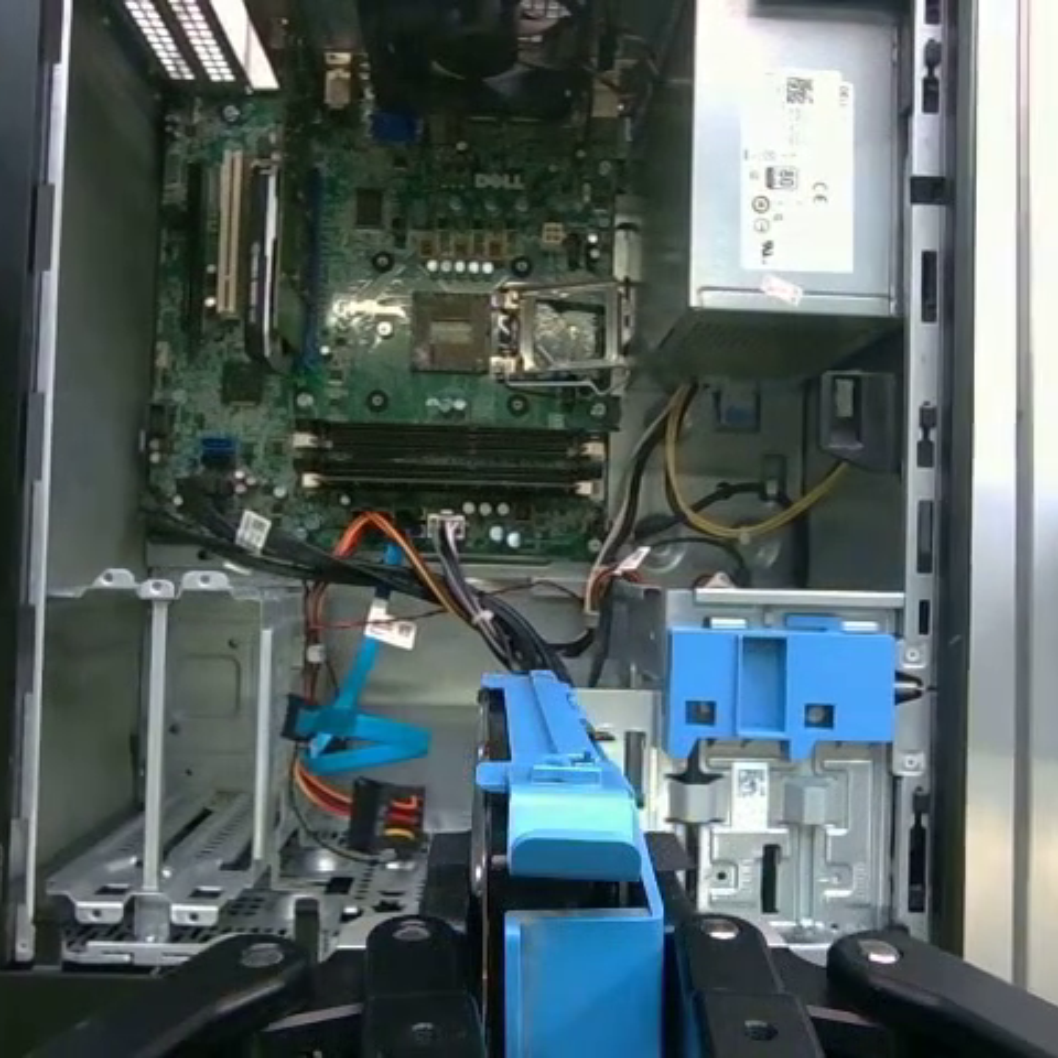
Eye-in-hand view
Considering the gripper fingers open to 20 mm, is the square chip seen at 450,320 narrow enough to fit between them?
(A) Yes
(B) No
B

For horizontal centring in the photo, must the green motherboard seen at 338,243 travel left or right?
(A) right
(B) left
A

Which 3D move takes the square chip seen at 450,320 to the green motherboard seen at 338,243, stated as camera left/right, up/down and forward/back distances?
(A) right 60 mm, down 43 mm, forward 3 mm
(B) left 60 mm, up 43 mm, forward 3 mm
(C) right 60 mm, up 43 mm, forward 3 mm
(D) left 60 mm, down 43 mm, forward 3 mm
B

